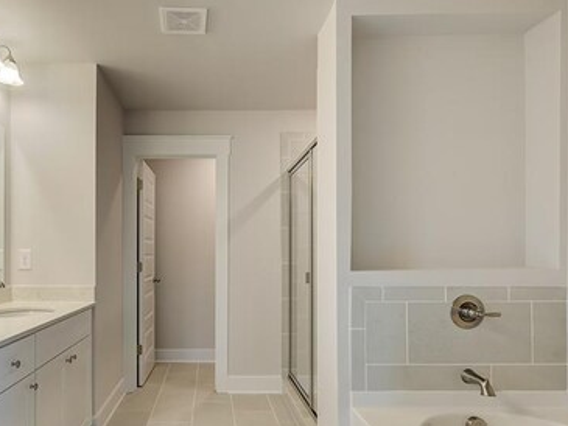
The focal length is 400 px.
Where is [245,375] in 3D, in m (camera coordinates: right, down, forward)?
(-0.33, 1.33, 3.12)

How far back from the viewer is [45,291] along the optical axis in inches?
83.7

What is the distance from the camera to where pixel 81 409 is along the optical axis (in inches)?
74.6

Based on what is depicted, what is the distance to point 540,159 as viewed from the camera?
88.0 inches

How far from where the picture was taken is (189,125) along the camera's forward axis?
327 centimetres

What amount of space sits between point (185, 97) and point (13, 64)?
1.24m

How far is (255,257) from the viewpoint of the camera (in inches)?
128

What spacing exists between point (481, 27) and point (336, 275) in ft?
4.64

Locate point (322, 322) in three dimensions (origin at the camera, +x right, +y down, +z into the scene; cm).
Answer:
(18, 57, 208)

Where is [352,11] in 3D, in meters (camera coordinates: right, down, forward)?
(0.28, -0.90, 2.03)

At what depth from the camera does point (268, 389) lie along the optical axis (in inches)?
124

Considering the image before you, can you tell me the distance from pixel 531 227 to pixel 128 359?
2.76 metres

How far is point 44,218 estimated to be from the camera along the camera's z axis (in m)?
2.19

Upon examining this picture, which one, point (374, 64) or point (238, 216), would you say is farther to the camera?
point (238, 216)

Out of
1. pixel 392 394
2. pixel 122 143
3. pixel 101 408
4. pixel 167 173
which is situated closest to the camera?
pixel 392 394

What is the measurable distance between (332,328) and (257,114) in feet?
6.70

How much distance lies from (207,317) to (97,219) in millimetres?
2144

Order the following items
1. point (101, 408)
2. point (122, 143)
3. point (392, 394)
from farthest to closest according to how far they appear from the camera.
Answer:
point (122, 143) > point (101, 408) > point (392, 394)

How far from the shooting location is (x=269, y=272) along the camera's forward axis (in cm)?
327

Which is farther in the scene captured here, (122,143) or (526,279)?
(122,143)

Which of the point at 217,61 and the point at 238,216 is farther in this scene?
the point at 238,216

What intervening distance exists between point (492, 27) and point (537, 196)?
848 mm

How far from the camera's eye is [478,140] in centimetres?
229
